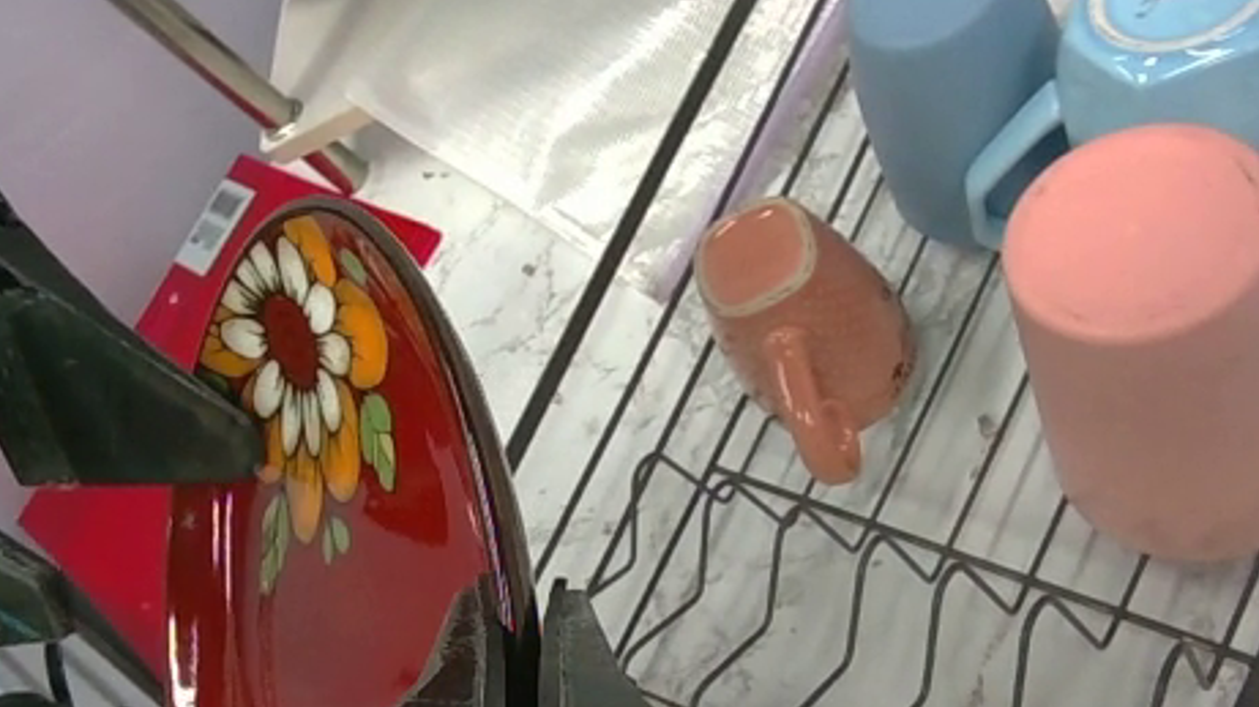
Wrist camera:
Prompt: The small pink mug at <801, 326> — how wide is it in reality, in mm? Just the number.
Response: 60

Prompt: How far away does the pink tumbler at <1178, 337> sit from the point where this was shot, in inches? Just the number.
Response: 9.5

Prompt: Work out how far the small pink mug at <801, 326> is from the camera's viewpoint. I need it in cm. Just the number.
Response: 35.9

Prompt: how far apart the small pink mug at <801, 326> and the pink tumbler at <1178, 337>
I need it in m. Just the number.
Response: 0.133

